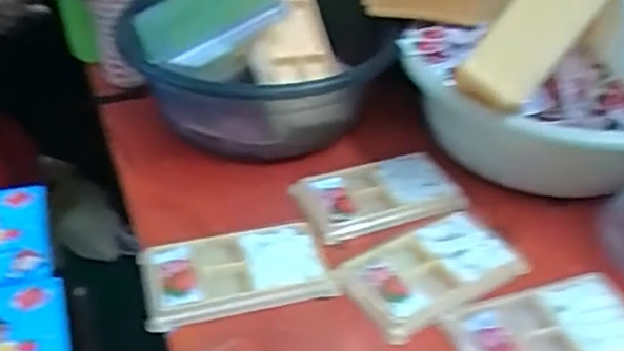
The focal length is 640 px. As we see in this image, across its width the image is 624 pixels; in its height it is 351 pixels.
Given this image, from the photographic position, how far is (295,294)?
1.557ft

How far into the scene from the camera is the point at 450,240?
51.8 centimetres

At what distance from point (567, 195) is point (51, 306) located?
0.510 m

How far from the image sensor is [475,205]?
0.578 metres

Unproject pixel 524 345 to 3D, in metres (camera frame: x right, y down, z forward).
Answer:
(0.146, 0.117, 0.439)

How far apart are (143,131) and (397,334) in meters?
0.339

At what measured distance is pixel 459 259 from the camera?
0.504 m

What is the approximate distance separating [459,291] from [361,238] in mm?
95

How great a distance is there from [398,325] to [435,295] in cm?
3.9

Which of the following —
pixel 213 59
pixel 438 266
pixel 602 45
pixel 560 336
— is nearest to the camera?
pixel 560 336

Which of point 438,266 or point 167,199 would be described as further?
point 167,199

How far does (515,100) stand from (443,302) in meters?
0.175

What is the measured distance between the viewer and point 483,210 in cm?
57.7

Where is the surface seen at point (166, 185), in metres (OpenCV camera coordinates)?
(-0.132, 0.009, 0.585)

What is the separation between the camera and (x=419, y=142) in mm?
623

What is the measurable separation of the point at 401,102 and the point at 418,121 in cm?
2.7

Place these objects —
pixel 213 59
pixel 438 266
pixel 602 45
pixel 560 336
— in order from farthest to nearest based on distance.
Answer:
pixel 213 59, pixel 602 45, pixel 438 266, pixel 560 336

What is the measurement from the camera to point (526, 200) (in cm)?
58.3

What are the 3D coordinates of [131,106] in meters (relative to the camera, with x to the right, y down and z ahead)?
(-0.185, -0.070, 0.662)

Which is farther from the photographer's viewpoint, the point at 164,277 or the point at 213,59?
the point at 213,59

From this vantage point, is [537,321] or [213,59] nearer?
[537,321]

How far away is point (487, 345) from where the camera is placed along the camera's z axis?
43.8 centimetres

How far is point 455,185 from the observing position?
0.579 m
